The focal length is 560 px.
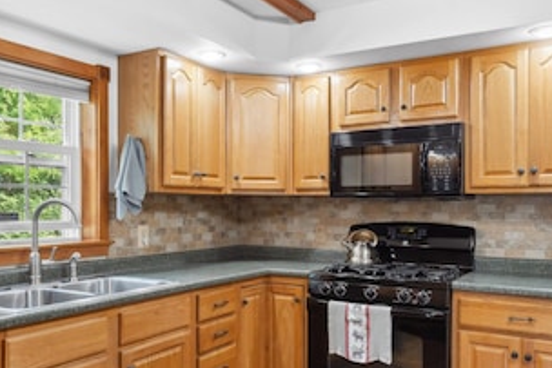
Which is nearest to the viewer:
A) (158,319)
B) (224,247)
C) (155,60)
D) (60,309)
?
(60,309)

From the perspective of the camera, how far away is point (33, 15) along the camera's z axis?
253cm

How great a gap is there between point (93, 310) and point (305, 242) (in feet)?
6.39

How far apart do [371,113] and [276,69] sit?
65 centimetres

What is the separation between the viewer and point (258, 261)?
3.82 meters

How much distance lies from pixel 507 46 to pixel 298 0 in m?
1.13

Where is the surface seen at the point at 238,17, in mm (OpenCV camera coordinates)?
(-212, -927, 3170)

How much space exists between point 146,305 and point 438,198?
73.6 inches

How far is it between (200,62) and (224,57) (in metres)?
0.17

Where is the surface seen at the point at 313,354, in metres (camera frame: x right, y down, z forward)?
(0.21, 0.96, 3.10)

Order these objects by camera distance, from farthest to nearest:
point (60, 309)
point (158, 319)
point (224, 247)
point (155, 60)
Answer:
point (224, 247) > point (155, 60) > point (158, 319) > point (60, 309)

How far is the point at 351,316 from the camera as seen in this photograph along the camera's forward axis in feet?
9.62

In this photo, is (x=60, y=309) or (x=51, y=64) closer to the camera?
(x=60, y=309)

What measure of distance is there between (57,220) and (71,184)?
216mm

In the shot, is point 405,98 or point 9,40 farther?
point 405,98

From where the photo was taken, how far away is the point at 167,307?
8.51 feet

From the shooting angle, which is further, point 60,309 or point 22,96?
point 22,96

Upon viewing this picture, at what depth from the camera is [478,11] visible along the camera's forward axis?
111 inches

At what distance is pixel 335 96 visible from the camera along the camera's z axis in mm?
3481

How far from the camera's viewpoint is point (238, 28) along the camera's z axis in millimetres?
3163

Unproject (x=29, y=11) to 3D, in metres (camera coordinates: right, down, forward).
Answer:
(-1.09, -0.76, 2.49)

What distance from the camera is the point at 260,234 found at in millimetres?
4075

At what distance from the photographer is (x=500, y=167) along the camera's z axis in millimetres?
2976
